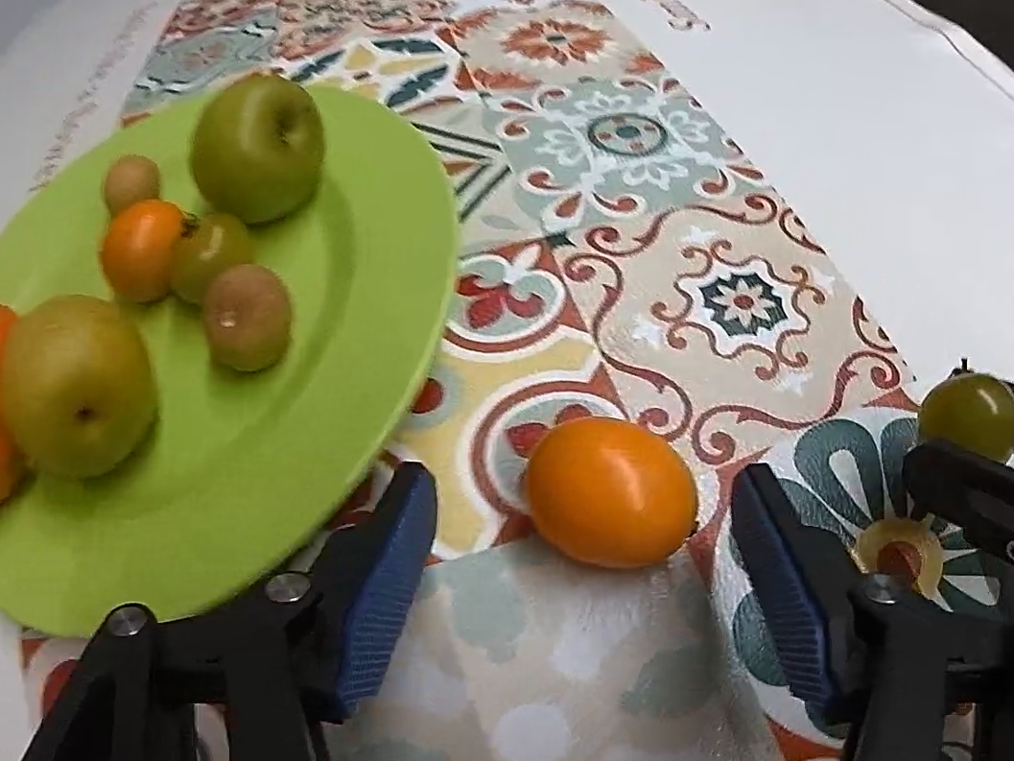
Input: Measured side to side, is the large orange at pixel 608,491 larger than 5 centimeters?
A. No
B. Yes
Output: A.
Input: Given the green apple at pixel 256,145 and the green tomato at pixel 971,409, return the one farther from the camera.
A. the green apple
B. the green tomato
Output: A.
